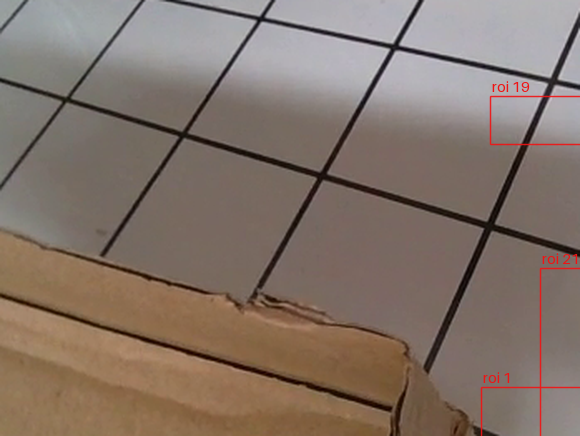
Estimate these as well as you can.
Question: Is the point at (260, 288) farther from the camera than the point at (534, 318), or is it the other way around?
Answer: the point at (260, 288)

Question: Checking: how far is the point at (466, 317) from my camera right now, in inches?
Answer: 12.0 inches

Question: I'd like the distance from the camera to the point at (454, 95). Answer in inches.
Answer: 14.8 inches

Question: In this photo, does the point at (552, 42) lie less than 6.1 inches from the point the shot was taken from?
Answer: no

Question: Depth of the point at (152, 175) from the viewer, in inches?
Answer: 16.2 inches

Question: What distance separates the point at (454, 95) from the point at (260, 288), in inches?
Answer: 6.2 inches

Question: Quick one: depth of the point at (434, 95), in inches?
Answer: 15.0 inches

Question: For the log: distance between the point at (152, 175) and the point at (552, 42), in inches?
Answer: 9.9 inches

